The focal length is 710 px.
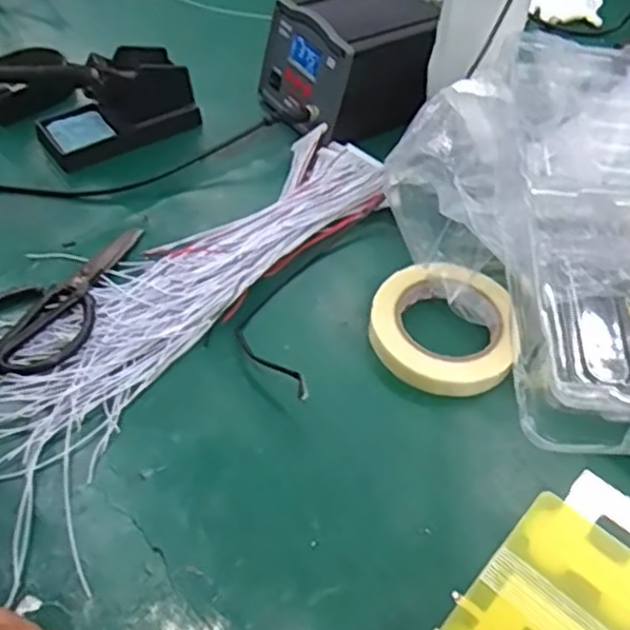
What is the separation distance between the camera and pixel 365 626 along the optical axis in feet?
1.37

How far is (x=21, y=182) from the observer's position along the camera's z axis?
0.67 meters

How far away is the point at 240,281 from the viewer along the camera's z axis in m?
0.56

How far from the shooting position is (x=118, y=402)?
50.6cm

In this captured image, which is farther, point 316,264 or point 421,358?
point 316,264

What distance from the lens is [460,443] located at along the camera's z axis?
1.684 feet

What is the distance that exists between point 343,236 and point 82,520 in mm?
319

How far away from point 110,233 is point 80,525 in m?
0.27

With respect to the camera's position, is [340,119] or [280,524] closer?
[280,524]

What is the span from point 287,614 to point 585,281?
297mm

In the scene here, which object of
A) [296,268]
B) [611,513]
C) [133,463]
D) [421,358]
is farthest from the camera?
[296,268]

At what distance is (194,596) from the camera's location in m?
0.43

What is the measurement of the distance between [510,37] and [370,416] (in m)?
0.33

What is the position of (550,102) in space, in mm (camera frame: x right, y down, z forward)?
(201, -181, 607)

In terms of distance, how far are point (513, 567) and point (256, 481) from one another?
0.711 feet

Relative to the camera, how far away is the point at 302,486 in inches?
18.92

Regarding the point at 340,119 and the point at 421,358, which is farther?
the point at 340,119

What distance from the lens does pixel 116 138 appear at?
0.69 m

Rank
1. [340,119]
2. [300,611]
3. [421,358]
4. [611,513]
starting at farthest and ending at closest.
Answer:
1. [340,119]
2. [421,358]
3. [300,611]
4. [611,513]

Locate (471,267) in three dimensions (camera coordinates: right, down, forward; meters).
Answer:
(0.122, -0.037, 0.551)

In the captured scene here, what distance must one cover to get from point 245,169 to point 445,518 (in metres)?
0.39

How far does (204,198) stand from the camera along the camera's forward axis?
2.174 ft

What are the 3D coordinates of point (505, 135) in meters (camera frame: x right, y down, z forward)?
(0.153, -0.144, 0.572)
